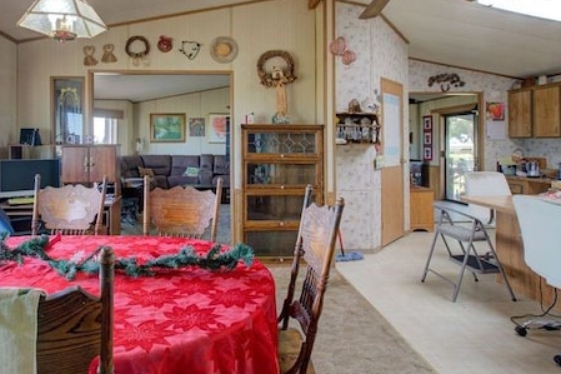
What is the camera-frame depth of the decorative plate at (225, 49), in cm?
452.3
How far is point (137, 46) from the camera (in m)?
4.508
